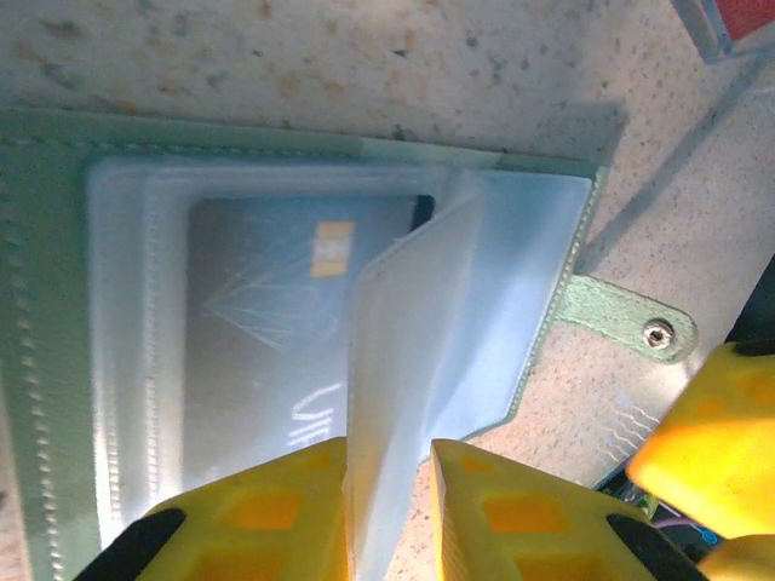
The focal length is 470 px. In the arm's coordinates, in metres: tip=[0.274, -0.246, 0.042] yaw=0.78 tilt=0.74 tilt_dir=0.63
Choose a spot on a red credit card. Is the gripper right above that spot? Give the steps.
Red credit card: pixel (741, 21)
Going straight down, the gripper lands at: (329, 401)
Offset right in the picture ≈ 0.171 m
Offset up in the picture ≈ 0.069 m
Picture right, in the arm's axes = (cos(yaw), sin(yaw)) = (cos(0.78), sin(0.78)) = (0.711, 0.703)
Picture up, in the arm's axes = (-sin(yaw), cos(yaw)) = (-0.703, 0.711)
Move = offset right × picture right + offset up × picture up = 0.171 × (0.711, 0.703) + 0.069 × (-0.703, 0.711) = (0.073, 0.169) m
Target = tip + move = (0.274, -0.246) + (0.073, 0.169) = (0.347, -0.077) m
Distance to move = √(0.073² + 0.169²) = 0.184 m
Lined up (within 0.02 m)? 0.184 ≥ 0.02, so no
